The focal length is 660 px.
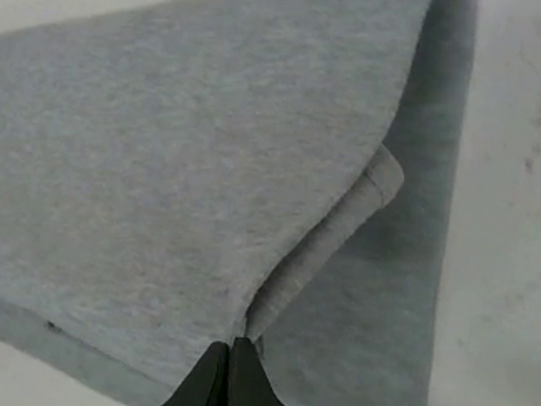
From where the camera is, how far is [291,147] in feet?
0.756

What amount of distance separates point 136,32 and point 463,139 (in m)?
0.178

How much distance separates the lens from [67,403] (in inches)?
13.90

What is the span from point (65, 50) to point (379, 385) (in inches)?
9.57

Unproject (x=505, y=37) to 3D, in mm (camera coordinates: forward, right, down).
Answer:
(213, 73, -51)

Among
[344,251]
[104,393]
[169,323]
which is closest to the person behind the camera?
[169,323]

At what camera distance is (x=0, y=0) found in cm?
44.2

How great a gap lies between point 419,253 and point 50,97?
0.667 feet

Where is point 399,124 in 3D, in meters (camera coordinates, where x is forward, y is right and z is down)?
(0.233, 0.045, -0.027)

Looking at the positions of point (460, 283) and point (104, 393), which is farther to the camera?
point (104, 393)

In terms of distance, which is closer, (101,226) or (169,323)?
(169,323)

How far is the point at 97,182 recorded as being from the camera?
10.59 inches

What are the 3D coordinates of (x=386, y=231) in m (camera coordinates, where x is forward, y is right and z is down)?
(0.232, 0.041, 0.010)

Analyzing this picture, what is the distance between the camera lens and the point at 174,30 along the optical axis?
30.7 cm

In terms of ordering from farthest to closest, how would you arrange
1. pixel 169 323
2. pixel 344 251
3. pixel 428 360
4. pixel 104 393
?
pixel 104 393 → pixel 344 251 → pixel 428 360 → pixel 169 323

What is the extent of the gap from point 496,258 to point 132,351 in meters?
0.119

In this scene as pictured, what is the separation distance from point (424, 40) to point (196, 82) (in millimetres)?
96

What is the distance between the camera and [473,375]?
0.679ft

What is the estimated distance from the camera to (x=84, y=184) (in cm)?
27.2

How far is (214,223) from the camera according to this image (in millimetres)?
223

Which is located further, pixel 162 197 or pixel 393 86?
pixel 162 197

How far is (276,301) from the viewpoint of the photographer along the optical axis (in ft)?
0.607

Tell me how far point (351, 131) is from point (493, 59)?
1.94 inches
